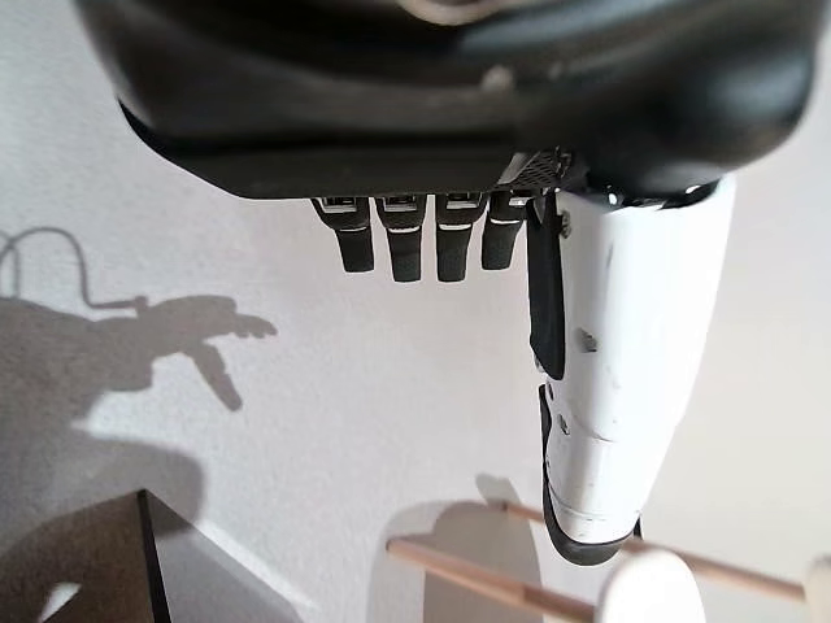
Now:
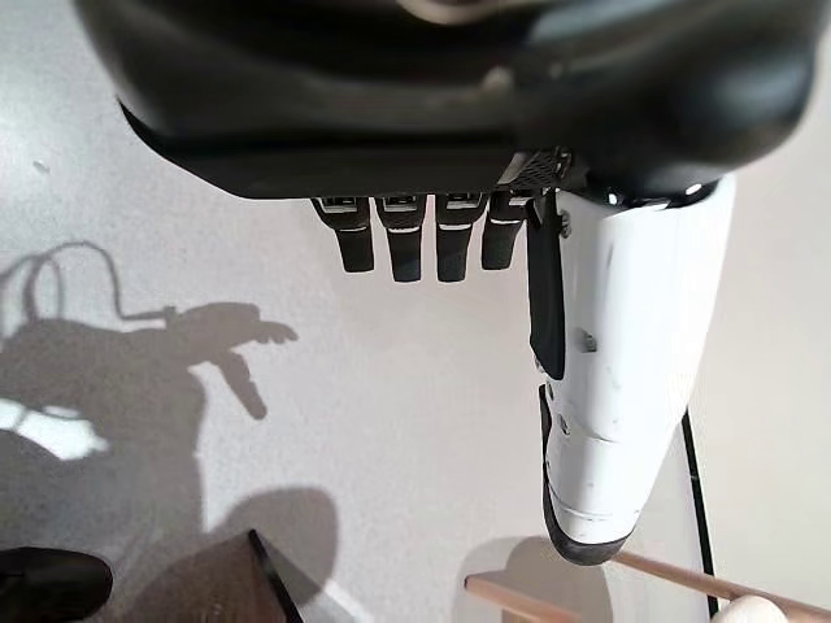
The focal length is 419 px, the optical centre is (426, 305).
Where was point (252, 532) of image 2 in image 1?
[142, 492]
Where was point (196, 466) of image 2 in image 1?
[77, 420]
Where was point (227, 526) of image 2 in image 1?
[114, 484]
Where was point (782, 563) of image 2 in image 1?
[704, 527]
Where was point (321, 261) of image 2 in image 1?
[237, 211]
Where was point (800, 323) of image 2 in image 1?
[731, 300]
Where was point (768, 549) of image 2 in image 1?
[692, 514]
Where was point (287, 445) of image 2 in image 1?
[189, 402]
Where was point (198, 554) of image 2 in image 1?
[77, 513]
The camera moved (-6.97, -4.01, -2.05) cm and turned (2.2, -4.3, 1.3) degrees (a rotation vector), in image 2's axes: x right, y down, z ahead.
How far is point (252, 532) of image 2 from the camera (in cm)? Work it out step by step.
Same point in image 1: (142, 492)
Lens distortion: small
Without the rotation = (142, 492) rotated by (-2.2, 4.3, -1.3) degrees = (186, 508)
Shift in x = 186 - 252 = -66 px
Pixels from centre = 186 - 426 = -240 px
Depth = (focal length * move right - pixels from centre * move ahead) / shift = (419 * (-6.97) - (-240) * (-2.05)) / (-66) = (-2920.43 - 492) / (-66) = -3412.43 / (-66) = 51.7 cm
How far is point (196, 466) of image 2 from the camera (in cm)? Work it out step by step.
Same point in image 1: (77, 420)
Lens distortion: small
Without the rotation = (77, 420) rotated by (-2.2, 4.3, -1.3) degrees = (126, 438)
Shift in x = 126 - 196 = -70 px
Pixels from centre = 126 - 426 = -300 px
Depth = (focal length * move right - pixels from centre * move ahead) / shift = (419 * (-6.97) - (-300) * (-2.05)) / (-70) = (-2920.43 - 615) / (-70) = -3535.43 / (-70) = 50.5 cm
